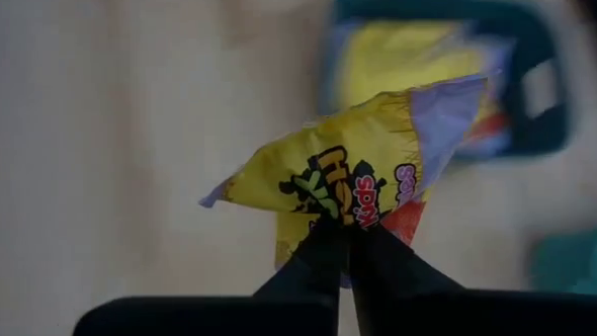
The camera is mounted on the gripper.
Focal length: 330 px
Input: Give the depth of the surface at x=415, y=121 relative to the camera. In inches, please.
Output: 3.6
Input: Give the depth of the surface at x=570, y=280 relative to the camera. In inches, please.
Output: 7.5
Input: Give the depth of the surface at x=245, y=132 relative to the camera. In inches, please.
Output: 8.8
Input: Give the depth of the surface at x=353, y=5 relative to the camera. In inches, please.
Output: 8.1
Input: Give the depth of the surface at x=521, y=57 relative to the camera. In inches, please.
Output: 8.6
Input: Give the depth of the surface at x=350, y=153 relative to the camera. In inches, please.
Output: 3.4
